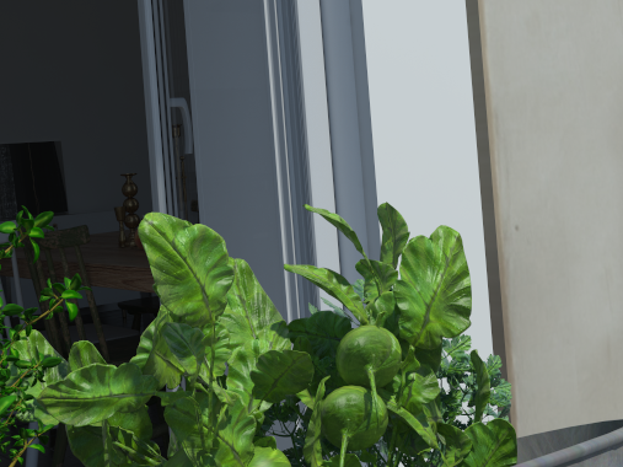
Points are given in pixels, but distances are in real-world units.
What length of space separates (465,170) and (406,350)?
4.54 ft

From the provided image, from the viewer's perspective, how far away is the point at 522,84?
6.22ft

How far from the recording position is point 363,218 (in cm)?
187

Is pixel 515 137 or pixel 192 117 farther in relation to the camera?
pixel 192 117

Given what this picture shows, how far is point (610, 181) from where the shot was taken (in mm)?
2024

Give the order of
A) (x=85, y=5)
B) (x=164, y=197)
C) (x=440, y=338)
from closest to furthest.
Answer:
(x=440, y=338)
(x=164, y=197)
(x=85, y=5)

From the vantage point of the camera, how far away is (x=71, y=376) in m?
0.49

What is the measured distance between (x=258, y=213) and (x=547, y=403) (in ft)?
44.1

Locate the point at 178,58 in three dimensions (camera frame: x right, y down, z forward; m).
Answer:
(-1.76, -2.33, 14.44)

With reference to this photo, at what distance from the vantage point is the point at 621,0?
2.04 m

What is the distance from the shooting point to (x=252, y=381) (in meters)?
0.55

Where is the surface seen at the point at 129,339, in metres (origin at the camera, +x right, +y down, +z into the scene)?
(-0.56, 0.32, 3.45)

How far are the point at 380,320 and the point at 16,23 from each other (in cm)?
747

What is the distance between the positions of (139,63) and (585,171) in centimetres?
646

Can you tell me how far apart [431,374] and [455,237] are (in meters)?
0.07

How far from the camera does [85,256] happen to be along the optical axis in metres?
3.37

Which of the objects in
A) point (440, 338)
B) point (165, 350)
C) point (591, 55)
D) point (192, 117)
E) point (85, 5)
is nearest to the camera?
point (165, 350)

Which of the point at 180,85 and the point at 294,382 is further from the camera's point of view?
the point at 180,85

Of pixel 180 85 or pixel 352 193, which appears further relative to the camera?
pixel 180 85

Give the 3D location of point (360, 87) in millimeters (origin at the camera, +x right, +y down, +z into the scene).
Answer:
(84, -249, 1836)

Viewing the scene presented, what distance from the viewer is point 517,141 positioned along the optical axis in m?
1.89

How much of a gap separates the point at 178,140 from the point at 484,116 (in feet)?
41.1

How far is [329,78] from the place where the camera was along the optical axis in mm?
1910
